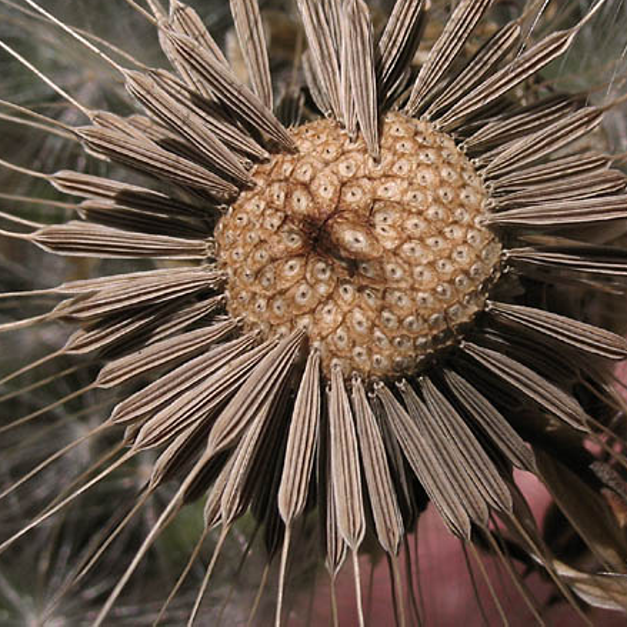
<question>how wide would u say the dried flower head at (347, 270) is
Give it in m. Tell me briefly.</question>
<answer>The dried flower head at (347, 270) measures 0.020 m across.</answer>
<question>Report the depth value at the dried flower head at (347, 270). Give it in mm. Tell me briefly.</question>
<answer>The camera sees the dried flower head at (347, 270) at a depth of 51 mm.</answer>
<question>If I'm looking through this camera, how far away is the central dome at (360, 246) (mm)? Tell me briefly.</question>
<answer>The central dome at (360, 246) has a depth from the camera of 51 mm.</answer>
